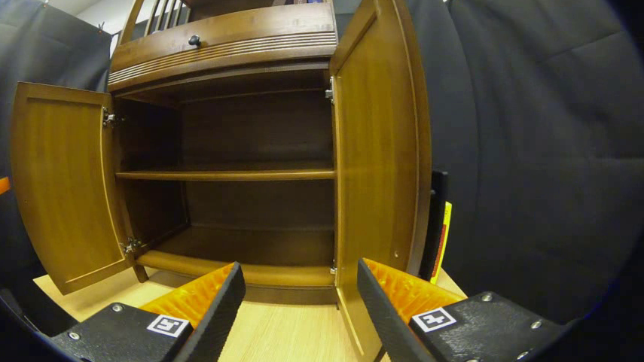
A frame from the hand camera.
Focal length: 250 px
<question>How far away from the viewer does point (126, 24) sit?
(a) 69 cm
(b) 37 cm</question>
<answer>b</answer>
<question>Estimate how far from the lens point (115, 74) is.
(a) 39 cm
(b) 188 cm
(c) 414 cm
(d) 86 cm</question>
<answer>a</answer>
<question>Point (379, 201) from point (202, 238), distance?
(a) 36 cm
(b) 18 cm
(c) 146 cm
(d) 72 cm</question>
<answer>d</answer>
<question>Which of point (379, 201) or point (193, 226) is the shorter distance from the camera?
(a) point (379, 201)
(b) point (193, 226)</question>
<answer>a</answer>
